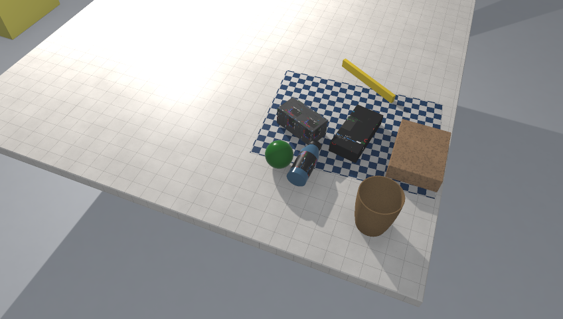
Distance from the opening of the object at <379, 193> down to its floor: 9.5 centimeters
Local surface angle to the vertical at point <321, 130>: 1°
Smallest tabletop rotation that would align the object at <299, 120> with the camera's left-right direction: 44°
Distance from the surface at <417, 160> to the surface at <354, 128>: 15.9 centimeters
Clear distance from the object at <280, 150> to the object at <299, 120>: 5.7 centimeters
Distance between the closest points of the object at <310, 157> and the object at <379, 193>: 11.6 centimeters
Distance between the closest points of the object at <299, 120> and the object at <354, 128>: 2.9 centimeters
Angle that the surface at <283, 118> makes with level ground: 90°
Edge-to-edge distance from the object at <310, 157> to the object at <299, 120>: 0.7 centimeters
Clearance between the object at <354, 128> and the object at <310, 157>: 2.0 centimeters
